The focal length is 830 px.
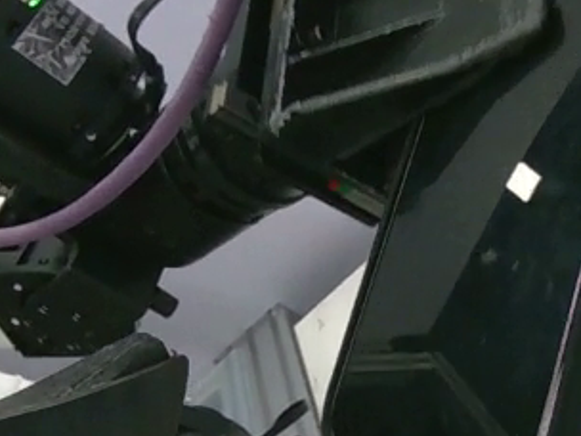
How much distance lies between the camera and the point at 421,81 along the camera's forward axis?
0.21 meters

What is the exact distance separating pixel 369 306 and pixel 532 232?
5.3cm

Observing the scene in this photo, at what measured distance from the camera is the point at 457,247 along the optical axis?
0.629ft

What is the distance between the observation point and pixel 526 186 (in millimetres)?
180

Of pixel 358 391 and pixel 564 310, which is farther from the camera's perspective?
pixel 358 391

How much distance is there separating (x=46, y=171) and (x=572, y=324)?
0.726 feet

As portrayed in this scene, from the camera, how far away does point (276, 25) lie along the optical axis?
26.4cm

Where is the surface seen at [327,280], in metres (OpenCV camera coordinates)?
(0.039, 0.062, 0.833)

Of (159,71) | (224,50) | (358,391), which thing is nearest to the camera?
(358,391)

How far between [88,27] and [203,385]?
0.58 meters

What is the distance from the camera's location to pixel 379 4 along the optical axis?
0.813ft

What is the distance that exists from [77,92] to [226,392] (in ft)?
1.77

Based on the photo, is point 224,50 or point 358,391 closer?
point 358,391

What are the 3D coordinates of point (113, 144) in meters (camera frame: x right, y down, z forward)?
(-0.062, -0.026, 0.317)

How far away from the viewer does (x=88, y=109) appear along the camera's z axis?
0.31 meters

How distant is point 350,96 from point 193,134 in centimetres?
8.5

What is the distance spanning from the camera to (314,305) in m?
0.84

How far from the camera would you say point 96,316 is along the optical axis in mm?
360

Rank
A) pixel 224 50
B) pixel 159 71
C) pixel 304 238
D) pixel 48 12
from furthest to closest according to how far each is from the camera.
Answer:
pixel 304 238 → pixel 159 71 → pixel 48 12 → pixel 224 50

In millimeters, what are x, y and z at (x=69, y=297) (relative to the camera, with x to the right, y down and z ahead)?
(-87, 33, 353)

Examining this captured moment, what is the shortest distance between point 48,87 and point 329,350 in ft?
1.53

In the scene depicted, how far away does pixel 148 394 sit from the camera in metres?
0.14

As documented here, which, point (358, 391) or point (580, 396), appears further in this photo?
point (358, 391)
